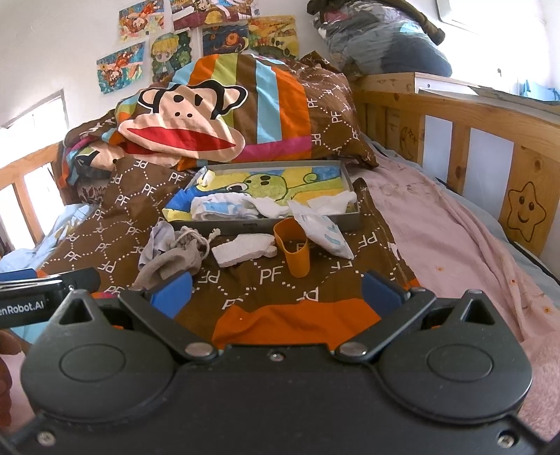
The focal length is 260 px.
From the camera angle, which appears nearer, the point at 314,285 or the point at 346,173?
the point at 314,285

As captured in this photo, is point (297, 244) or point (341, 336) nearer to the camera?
point (341, 336)

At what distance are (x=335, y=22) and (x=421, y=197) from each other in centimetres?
100.2

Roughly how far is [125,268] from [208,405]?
0.39 m

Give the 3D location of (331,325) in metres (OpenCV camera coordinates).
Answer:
(0.052, 0.109, 0.238)

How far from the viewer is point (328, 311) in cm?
25.7

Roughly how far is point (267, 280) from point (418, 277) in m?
0.19

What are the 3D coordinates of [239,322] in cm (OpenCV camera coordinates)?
(-4.1, 11.2, 25.5)

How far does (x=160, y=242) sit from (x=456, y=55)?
217.4 centimetres

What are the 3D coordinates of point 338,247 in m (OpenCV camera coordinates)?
(0.079, 0.043, 0.338)

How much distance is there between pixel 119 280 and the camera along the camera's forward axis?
32.2 cm

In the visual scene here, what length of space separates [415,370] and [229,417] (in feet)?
0.13

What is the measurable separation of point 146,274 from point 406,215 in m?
0.43

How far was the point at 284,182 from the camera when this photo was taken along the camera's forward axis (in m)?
0.62

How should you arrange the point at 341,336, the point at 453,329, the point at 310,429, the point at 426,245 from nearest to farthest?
the point at 310,429 → the point at 453,329 → the point at 341,336 → the point at 426,245

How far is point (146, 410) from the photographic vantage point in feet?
0.11

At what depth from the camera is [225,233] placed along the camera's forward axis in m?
0.41

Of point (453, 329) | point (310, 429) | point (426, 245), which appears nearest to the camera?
point (310, 429)

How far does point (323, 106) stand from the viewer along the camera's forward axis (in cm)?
69.6

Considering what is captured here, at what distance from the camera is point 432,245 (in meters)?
0.34

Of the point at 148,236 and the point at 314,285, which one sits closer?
the point at 314,285

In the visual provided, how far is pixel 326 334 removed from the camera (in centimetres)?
22.8

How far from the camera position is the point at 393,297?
92 mm
